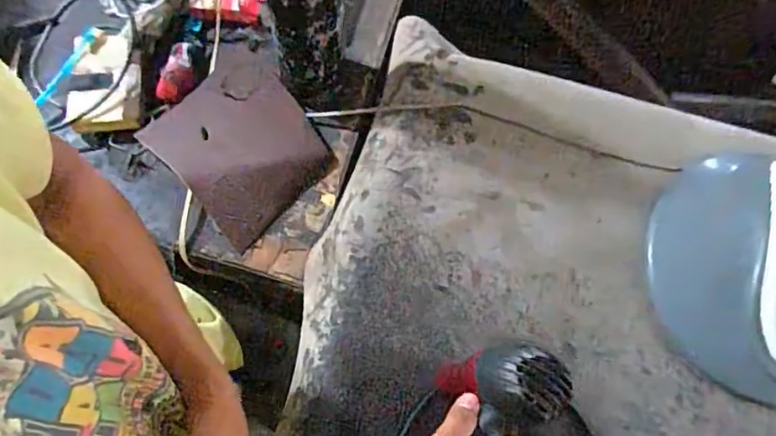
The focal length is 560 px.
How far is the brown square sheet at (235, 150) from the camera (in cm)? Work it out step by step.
Endpoints: (190, 92), (291, 207)
Real span ≈ 20.1 cm
Span in the image = √((291 - 190)² + (207 - 92)²) = 153 px
Distance from the camera = focal length · real span / span in the image = 560 · 20.1 / 153 = 73.6 cm
